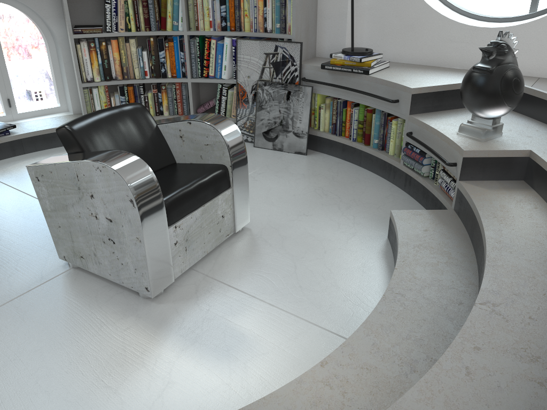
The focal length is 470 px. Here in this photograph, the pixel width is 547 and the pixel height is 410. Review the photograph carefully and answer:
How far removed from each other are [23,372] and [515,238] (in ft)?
6.69

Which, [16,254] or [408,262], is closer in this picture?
[408,262]

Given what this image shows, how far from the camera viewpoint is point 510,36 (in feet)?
8.19

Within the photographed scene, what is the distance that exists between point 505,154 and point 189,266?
172cm

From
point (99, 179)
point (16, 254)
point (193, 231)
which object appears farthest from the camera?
point (16, 254)

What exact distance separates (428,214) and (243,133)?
6.58ft

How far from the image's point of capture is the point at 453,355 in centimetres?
140

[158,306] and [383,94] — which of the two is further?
[383,94]

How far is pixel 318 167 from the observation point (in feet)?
11.8

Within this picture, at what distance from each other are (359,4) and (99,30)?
211 centimetres

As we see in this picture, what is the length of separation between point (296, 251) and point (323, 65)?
1.59 meters

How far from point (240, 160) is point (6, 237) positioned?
4.66 ft

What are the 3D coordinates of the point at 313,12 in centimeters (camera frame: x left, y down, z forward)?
(-32, -143, 380)

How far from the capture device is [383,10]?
367 centimetres

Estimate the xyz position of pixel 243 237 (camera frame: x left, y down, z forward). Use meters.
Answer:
(0.17, 0.27, 2.68)

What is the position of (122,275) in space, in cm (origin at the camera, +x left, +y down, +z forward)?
(70, 39, 219)

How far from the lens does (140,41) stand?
13.9 ft

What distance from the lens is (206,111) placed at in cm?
440

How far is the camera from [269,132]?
392cm

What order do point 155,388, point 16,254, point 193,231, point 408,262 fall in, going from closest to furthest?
point 155,388 < point 408,262 < point 193,231 < point 16,254

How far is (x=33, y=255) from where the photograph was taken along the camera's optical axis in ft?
8.30

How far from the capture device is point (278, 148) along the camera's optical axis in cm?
392

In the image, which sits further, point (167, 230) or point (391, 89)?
point (391, 89)
